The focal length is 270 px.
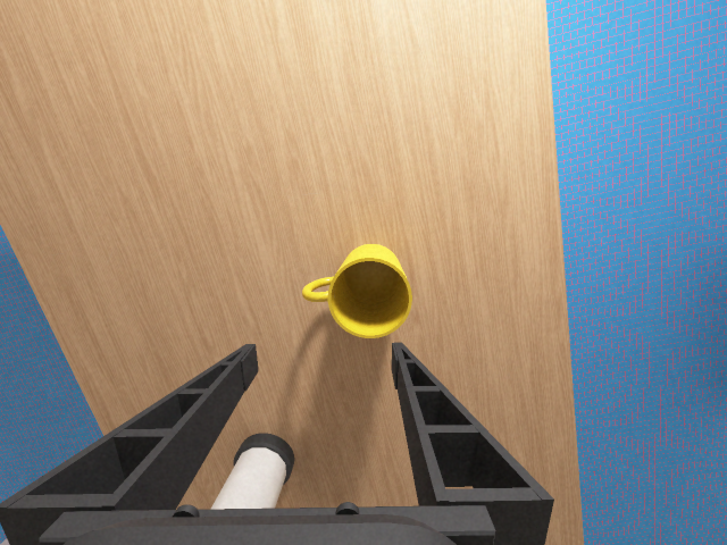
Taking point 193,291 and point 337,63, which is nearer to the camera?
point 337,63

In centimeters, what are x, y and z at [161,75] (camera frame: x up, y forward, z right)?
(23.2, 31.8, -23.8)

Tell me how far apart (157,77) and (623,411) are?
164.9 cm

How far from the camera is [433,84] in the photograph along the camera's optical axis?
307mm

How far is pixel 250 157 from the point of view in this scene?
333mm

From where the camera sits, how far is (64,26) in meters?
0.311

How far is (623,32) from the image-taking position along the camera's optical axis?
0.791 meters

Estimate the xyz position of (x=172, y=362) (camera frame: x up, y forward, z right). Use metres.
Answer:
(-0.134, 0.400, -0.284)

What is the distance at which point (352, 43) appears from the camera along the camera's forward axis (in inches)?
11.89

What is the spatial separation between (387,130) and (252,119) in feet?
0.533

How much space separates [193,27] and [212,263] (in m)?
0.273

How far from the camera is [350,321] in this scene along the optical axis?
0.273 metres

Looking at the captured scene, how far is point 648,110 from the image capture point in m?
0.831

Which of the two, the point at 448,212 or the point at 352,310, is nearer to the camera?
the point at 352,310

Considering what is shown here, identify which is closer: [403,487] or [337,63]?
[337,63]

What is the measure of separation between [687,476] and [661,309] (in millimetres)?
763

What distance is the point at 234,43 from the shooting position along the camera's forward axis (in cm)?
30.7
